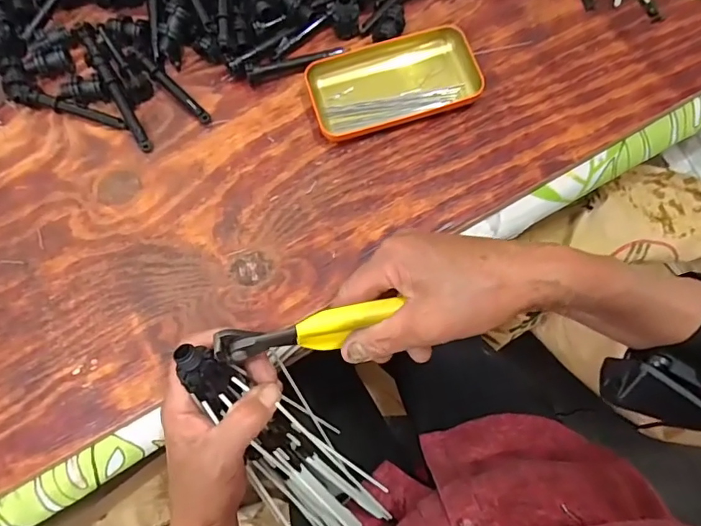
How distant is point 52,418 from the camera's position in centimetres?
37.0

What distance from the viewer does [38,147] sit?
1.446ft

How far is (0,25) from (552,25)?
508mm

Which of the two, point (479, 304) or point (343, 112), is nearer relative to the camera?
point (479, 304)

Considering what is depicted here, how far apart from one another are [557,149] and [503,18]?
144 mm

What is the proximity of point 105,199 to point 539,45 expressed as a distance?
16.16 inches

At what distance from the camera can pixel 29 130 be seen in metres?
0.446

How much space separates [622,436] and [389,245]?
1.182 meters

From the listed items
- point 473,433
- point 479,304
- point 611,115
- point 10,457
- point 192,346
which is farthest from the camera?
point 473,433

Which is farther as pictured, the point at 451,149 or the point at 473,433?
the point at 473,433

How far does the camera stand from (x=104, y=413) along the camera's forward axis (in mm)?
369

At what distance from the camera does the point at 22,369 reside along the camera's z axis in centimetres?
38.4

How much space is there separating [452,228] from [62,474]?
14.17 inches

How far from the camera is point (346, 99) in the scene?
17.15 inches

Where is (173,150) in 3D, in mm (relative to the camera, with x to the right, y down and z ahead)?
(-155, -99, 435)

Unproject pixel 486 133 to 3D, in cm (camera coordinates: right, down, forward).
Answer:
(11.8, -11.2, 42.9)

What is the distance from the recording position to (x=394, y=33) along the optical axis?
1.451 feet

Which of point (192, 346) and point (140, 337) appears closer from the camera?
point (192, 346)

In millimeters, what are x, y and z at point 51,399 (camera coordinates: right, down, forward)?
(-226, 103, 374)

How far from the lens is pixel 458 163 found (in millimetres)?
421

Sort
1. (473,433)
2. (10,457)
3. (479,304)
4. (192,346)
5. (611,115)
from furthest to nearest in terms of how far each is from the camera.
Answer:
(473,433), (611,115), (10,457), (192,346), (479,304)

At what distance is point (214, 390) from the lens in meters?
0.306

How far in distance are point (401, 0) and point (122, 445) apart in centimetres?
45.3
